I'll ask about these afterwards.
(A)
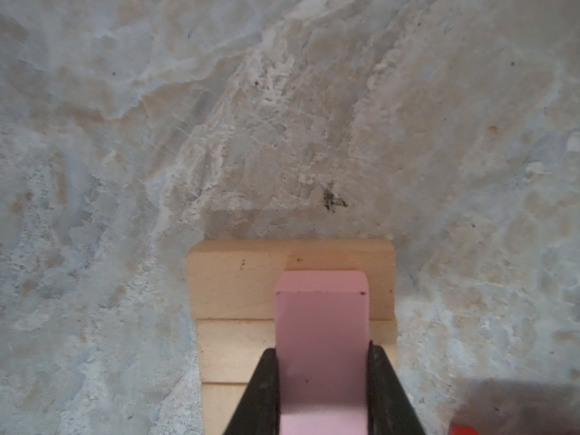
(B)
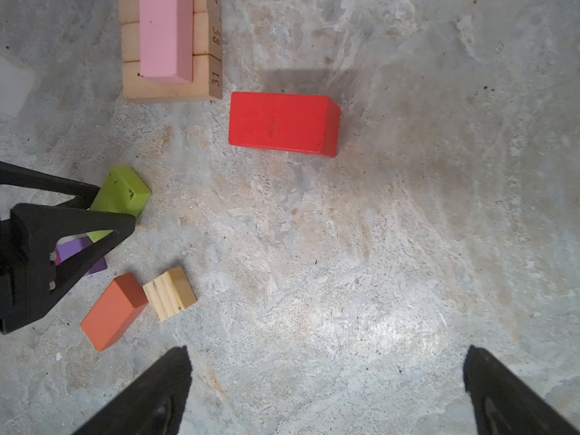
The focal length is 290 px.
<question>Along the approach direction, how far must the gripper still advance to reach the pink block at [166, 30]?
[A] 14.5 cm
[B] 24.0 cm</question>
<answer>[A]</answer>
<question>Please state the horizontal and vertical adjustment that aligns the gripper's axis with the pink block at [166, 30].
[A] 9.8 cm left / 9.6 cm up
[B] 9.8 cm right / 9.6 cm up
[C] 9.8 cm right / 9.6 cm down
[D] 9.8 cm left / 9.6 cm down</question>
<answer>[A]</answer>
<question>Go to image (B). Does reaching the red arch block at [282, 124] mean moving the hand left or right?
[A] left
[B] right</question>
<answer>[A]</answer>
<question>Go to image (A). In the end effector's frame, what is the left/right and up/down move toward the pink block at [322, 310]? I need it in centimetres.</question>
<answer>0.0 cm left / 1.9 cm up</answer>
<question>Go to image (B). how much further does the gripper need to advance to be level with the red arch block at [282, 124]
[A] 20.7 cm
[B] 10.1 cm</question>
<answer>[B]</answer>
